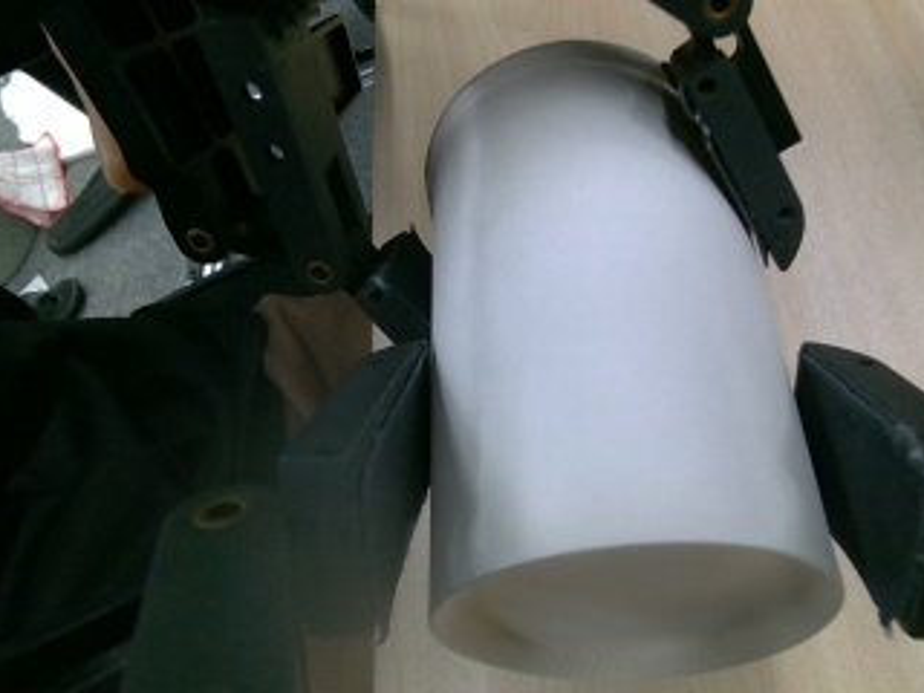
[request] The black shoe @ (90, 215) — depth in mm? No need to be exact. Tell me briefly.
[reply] I'd say 1322mm.
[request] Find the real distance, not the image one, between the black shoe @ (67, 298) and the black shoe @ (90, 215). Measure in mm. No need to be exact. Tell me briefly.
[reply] Around 186mm.
